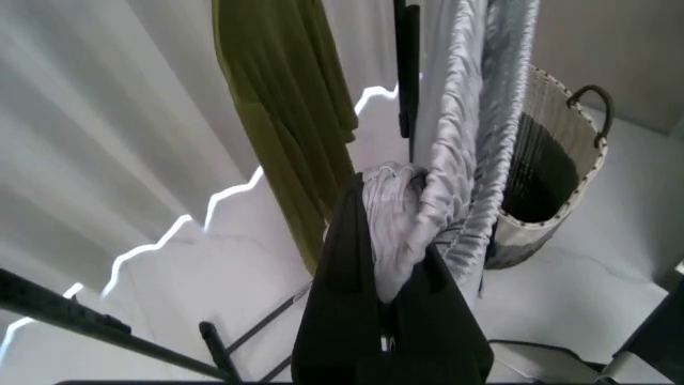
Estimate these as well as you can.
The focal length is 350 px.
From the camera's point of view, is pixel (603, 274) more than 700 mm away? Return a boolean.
True

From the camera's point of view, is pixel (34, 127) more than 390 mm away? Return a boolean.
True

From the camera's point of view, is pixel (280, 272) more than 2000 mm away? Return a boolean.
False

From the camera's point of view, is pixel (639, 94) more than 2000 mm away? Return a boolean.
False

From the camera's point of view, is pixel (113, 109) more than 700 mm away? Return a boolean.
True

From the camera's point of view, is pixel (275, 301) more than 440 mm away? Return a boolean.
True

